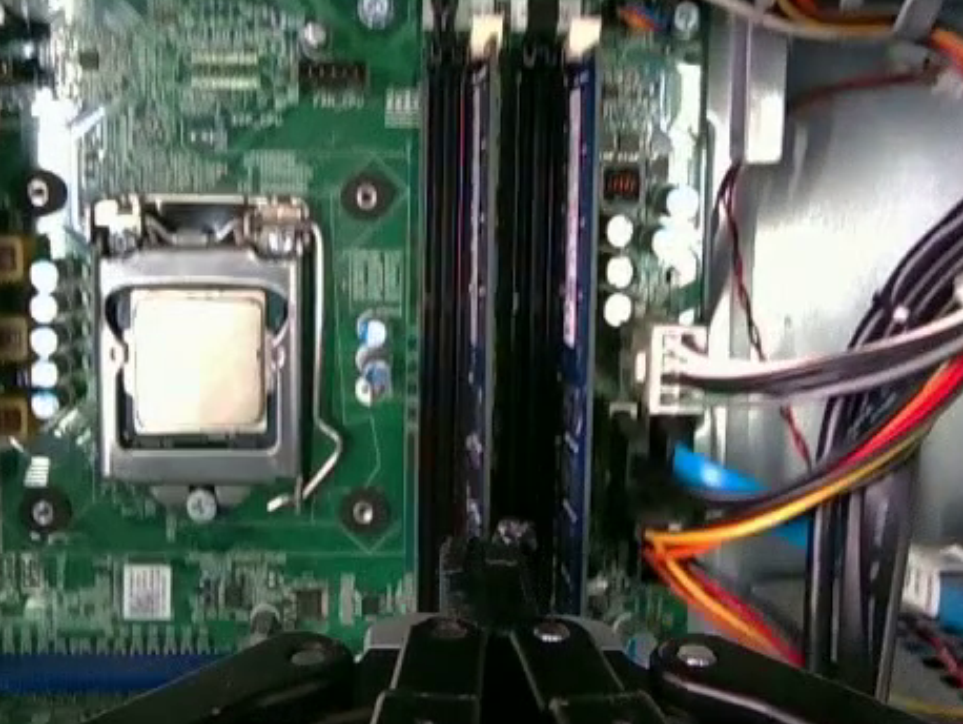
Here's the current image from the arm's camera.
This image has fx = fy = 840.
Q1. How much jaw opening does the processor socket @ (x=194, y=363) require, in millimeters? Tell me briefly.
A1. In reality, the processor socket @ (x=194, y=363) is 31 mm wide.

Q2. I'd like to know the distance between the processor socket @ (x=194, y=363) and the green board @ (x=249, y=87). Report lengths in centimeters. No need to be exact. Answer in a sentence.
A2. The direct distance between the processor socket @ (x=194, y=363) and the green board @ (x=249, y=87) works out to 6 cm.

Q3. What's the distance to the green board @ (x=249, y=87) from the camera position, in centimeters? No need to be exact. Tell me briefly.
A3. The green board @ (x=249, y=87) is at a depth of 19 cm.

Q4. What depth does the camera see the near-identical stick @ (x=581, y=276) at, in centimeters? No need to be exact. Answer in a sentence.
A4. The near-identical stick @ (x=581, y=276) appears at a camera distance of 18 cm.

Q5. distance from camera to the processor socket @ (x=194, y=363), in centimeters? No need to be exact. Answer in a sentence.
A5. The range from the camera to the processor socket @ (x=194, y=363) is 19 cm.

